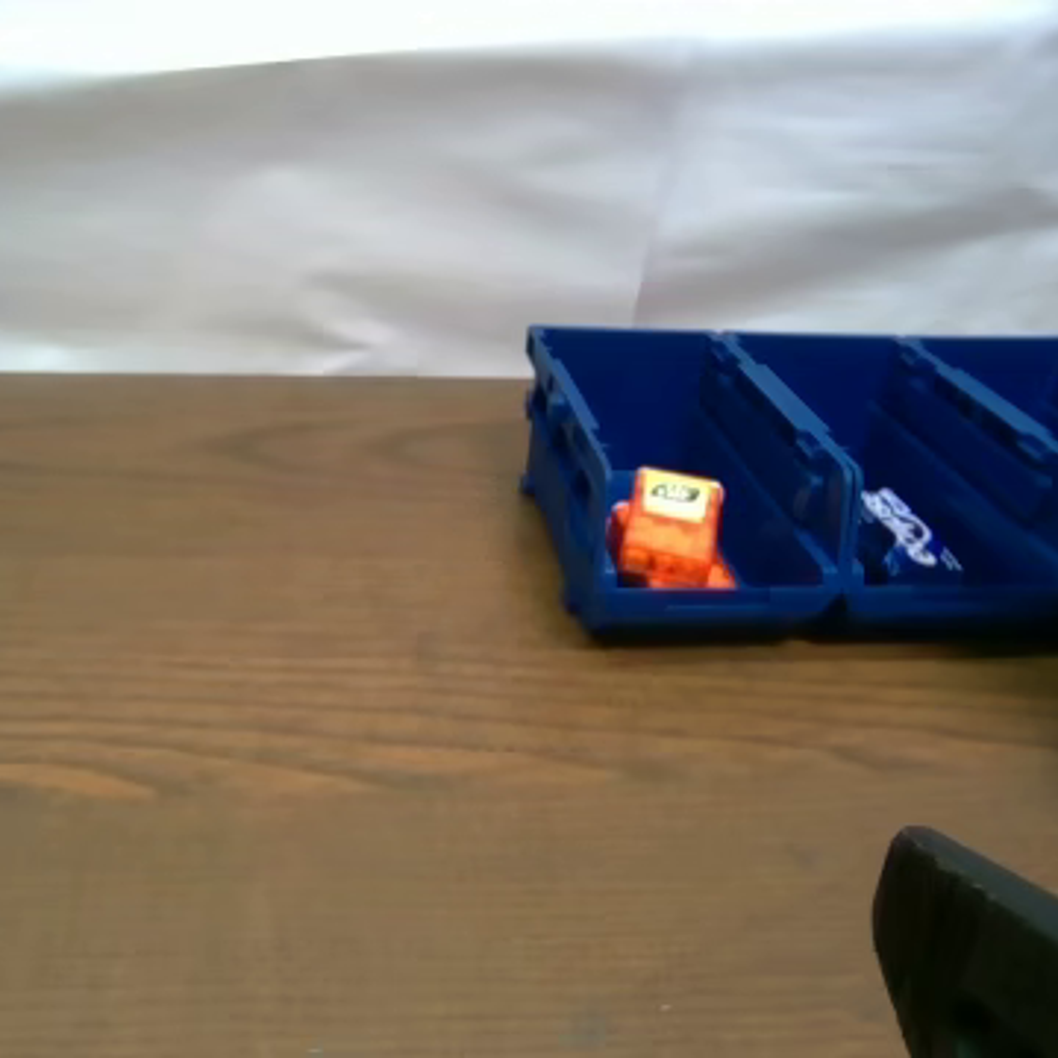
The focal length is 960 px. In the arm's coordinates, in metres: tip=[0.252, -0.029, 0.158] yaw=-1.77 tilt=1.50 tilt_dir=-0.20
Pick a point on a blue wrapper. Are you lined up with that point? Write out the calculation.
Blue wrapper: pixel (903, 553)
Spot straight below the gripper: below the picture
Error right in the picture ≈ 0.204 m
Error up in the picture ≈ 0.290 m
Picture right, in the arm's axes = (cos(yaw), sin(yaw)) = (cos(-1.77), sin(-1.77)) = (-0.198, -0.980)
Picture up, in the arm's axes = (-sin(yaw), cos(yaw)) = (0.980, -0.198)
Move = error right × picture right + error up × picture up = 0.204 × (-0.198, -0.980) + 0.290 × (0.980, -0.198) = (0.244, -0.257) m
Target = tip + move = (0.252, -0.029) + (0.244, -0.257) = (0.496, -0.286) m
Length of the move = √(0.244² + (-0.257)²) = 0.354 m
Lined up (within 0.02 m)? 0.354 ≥ 0.02, so no
